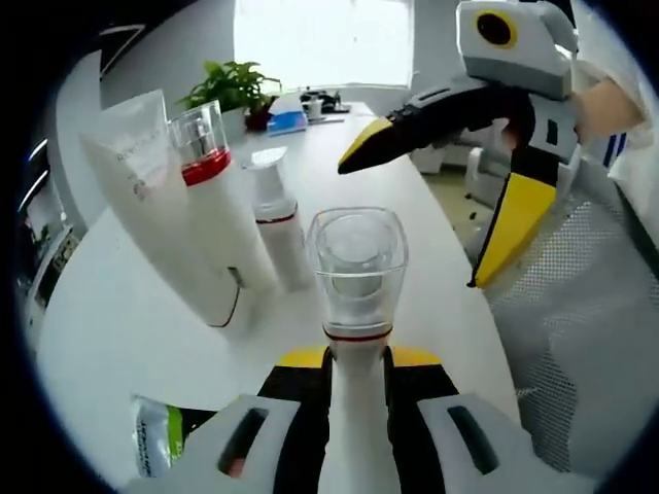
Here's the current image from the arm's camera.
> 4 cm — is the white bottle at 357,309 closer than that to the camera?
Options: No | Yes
No
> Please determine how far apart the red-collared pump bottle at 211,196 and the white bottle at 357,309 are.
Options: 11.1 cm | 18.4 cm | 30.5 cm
11.1 cm
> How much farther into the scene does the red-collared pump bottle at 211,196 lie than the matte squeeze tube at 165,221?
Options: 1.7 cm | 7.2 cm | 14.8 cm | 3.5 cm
3.5 cm
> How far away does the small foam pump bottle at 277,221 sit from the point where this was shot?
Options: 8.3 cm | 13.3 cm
13.3 cm
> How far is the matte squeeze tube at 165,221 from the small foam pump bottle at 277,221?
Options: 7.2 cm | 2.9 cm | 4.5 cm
7.2 cm
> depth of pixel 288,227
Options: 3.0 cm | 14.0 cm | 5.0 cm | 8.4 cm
14.0 cm
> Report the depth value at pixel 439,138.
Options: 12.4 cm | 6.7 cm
12.4 cm
